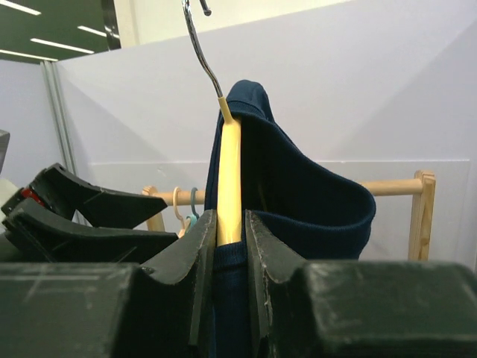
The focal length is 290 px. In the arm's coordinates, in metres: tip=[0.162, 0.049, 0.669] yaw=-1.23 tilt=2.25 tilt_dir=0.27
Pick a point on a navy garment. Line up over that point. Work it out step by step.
Navy garment: at (317, 210)
Spot straight below the gripper: (230, 217)
Gap right in the picture ≈ 0.054 m
Gap up in the picture ≈ 0.037 m
Picture right, in the arm's axes = (cos(yaw), sin(yaw)) = (cos(-1.23), sin(-1.23)) = (0.334, -0.942)
Picture up, in the arm's axes = (-sin(yaw), cos(yaw)) = (0.942, 0.334)
Move = gap right × picture right + gap up × picture up = 0.054 × (0.334, -0.942) + 0.037 × (0.942, 0.334) = (0.053, -0.039) m
New position = tip + move = (0.162, 0.049) + (0.053, -0.039) = (0.215, 0.010) m
Distance to move = √(0.053² + (-0.039)²) = 0.066 m
Lined up before moving (within 0.02 m)? 0.066 ≥ 0.02, so no
